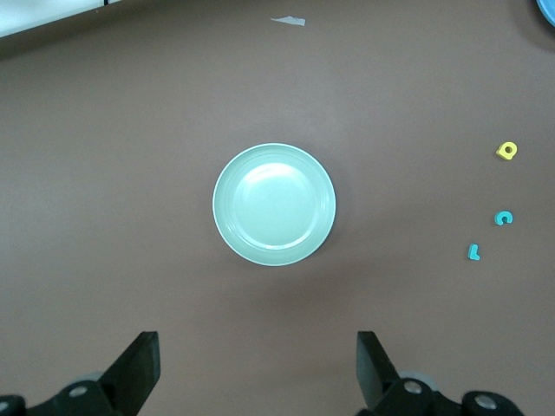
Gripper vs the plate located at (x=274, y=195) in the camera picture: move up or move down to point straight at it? up
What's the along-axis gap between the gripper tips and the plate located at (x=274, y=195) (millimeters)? 398 mm
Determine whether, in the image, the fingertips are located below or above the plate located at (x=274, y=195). below
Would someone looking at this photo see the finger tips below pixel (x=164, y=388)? no
